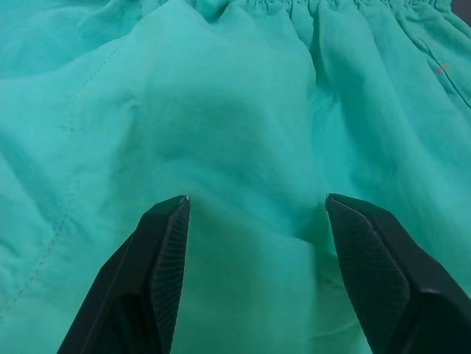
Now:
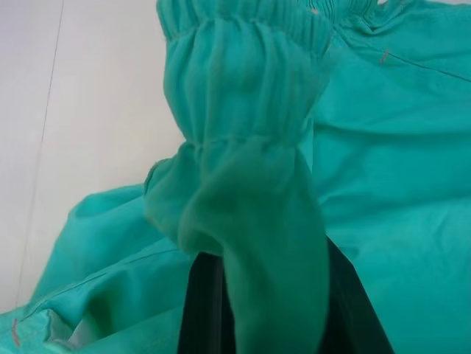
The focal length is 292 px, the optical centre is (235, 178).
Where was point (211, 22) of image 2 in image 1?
moved
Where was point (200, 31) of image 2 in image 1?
moved
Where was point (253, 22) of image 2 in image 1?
moved
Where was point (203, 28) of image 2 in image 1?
moved
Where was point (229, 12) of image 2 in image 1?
moved
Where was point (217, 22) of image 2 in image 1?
moved
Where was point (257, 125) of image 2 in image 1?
moved
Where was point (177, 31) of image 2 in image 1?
moved
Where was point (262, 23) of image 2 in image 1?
moved
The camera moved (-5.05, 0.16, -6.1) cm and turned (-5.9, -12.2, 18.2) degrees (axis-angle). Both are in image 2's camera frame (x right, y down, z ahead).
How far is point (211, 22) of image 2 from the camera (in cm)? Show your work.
Same point in image 1: it moved, so can't triangulate
Estimated depth ≈ 7.5 cm
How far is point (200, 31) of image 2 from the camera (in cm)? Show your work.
Same point in image 1: it moved, so can't triangulate
Estimated depth ≈ 7.5 cm
